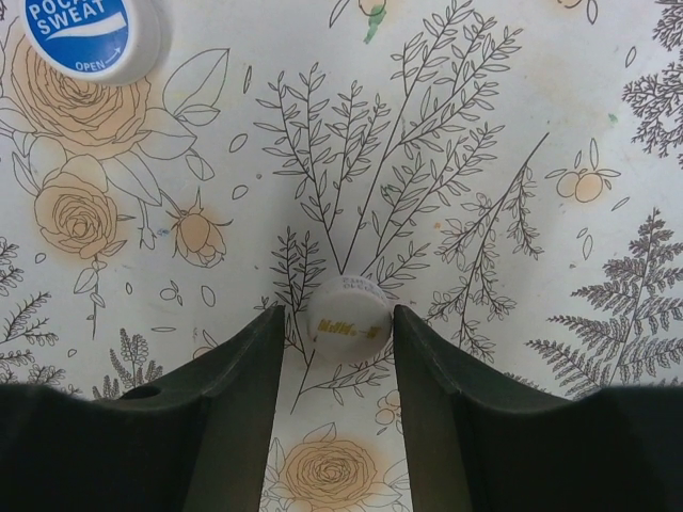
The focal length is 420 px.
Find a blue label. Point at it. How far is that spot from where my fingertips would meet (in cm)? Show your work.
Where the fingertips would meet: pixel (338, 314), depth ≈ 14.9 cm
Blue label: pixel (81, 32), depth ≈ 10.5 cm
Ahead = object depth - fingertip depth = 10.5 - 14.9 = -4.4 cm
Right of the fingertips ≈ -6.4 cm
Down from the fingertips ≈ -7.7 cm
Total distance = √(ahead² + right² + down²) = √((-4.4)² + (-6.4)² + (-7.7)²) = 10.9 cm
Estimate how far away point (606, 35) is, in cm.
12.6
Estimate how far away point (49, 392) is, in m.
0.036
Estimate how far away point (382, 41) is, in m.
0.123
